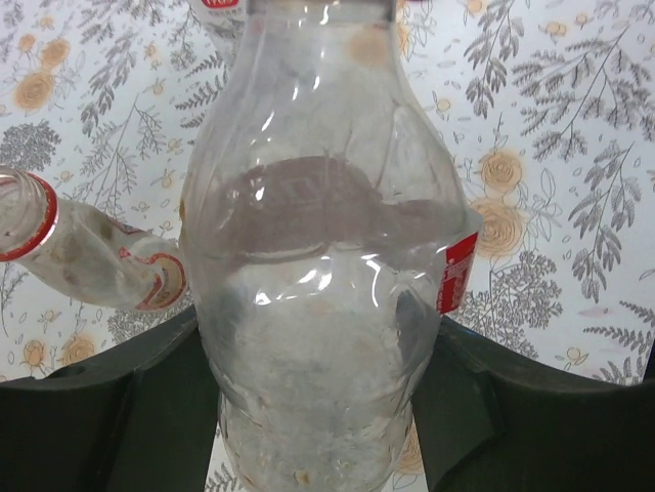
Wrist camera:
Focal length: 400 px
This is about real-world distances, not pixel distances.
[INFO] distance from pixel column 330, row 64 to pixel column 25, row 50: 30.0 cm
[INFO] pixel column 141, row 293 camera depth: 23.8 cm
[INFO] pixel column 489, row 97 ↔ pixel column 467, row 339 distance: 24.9 cm
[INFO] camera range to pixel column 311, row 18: 32.2 cm
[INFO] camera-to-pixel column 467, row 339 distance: 9.6 cm
